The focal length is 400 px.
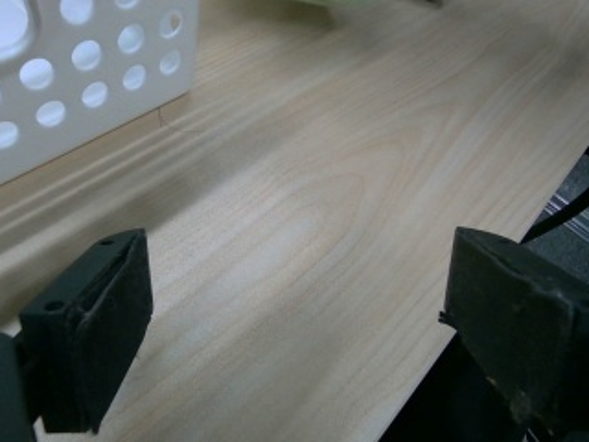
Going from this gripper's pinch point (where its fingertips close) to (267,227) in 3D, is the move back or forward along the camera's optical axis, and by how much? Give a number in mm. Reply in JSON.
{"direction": "forward", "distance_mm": 28}

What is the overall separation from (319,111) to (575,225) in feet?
4.078

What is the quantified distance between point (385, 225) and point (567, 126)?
0.135m

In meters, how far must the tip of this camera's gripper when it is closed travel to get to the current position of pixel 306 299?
0.025

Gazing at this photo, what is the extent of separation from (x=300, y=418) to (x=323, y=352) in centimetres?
2.0

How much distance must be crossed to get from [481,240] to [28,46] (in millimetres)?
117

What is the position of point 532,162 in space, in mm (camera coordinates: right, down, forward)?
(112, -27, 195)

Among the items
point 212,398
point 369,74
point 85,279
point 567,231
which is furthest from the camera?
point 567,231

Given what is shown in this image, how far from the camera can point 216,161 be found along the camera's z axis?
0.151 m

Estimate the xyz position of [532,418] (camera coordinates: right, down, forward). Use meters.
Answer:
(0.042, 0.035, 0.073)

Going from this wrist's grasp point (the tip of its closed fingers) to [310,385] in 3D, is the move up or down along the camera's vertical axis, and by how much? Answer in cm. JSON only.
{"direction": "down", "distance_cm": 4.1}

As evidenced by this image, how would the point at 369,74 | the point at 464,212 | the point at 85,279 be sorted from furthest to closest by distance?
the point at 369,74
the point at 464,212
the point at 85,279

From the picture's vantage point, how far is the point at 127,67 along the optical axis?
12.7 centimetres

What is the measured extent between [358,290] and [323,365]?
0.095ft

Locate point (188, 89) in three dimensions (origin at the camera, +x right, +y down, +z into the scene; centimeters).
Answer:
(-4.3, -5.4, 16.1)

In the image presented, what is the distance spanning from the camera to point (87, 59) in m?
0.113

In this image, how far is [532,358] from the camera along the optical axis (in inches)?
2.79

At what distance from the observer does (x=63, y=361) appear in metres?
0.059

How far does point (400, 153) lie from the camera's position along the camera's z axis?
177 millimetres

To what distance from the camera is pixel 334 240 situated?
14.6cm

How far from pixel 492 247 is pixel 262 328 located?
0.069 m

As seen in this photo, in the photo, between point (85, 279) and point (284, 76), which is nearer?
point (85, 279)

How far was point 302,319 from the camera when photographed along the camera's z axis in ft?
0.418

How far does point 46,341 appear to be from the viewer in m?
0.058

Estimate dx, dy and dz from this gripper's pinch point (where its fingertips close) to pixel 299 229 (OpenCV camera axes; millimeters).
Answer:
(-1, -5, 31)

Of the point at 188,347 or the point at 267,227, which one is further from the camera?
the point at 267,227

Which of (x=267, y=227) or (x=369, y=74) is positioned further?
(x=369, y=74)
